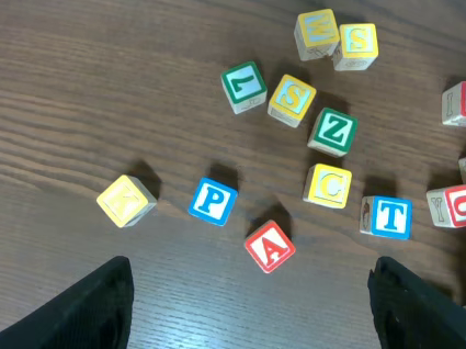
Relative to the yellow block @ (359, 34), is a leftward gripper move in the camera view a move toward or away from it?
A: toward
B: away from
B: away from
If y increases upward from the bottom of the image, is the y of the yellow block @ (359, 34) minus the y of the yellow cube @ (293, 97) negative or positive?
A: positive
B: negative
A: positive
